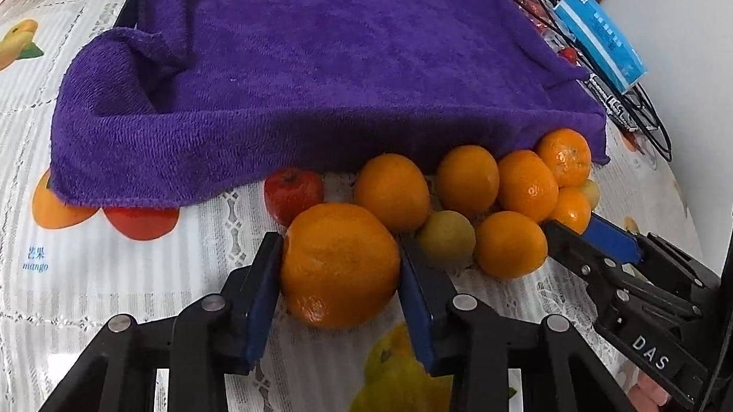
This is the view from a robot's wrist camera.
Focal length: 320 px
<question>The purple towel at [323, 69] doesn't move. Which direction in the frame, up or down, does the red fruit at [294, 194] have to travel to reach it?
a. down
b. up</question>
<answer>b</answer>
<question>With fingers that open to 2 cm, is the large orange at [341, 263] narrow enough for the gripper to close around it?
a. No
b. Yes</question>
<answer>a</answer>
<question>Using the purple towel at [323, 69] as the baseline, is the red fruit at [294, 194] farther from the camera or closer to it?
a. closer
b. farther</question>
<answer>a</answer>
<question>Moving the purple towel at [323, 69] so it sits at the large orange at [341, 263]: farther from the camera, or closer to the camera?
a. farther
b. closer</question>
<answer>b</answer>
